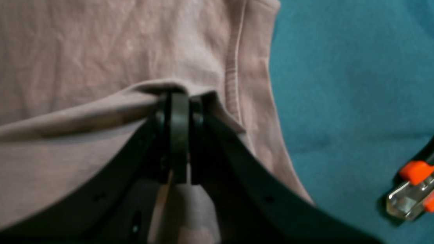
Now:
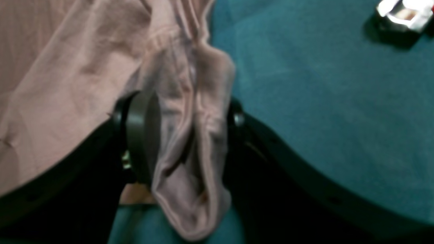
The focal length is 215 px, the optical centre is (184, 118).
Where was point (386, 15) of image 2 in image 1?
[391, 201]
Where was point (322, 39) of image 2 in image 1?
[347, 201]
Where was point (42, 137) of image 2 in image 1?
hidden
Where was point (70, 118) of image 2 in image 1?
hidden
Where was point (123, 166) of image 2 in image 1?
on the gripper
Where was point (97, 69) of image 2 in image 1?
hidden
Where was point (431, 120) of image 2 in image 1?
out of view
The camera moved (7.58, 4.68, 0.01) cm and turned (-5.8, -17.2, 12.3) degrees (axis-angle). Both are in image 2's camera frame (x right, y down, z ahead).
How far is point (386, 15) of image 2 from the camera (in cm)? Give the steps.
In image 1: (391, 201)
Lens distortion: small
Without the rotation = (391, 201) rotated by (5.8, 17.2, -12.3) degrees = (582, 136)
Shift in x = 582 − 386 = 196 px
Pixels from centre = 582 − 184 = 398 px
Depth = (focal length × move right − pixels from centre × move ahead) / shift = (215 × 7.58 − 398 × 0.01) / 196 = (1629.7 − 3.98) / 196 = 1625.72 / 196 = 8.3 cm
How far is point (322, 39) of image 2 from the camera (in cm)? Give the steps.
In image 1: (347, 201)
Lens distortion: small
Without the rotation = (347, 201) rotated by (5.8, 17.2, -12.3) degrees = (494, 146)
Shift in x = 494 − 322 = 172 px
Pixels from centre = 494 − 184 = 310 px
Depth = (focal length × move right − pixels from centre × move ahead) / shift = (215 × 7.58 − 310 × 0.01) / 172 = (1629.7 − 3.1) / 172 = 1626.6 / 172 = 9.5 cm
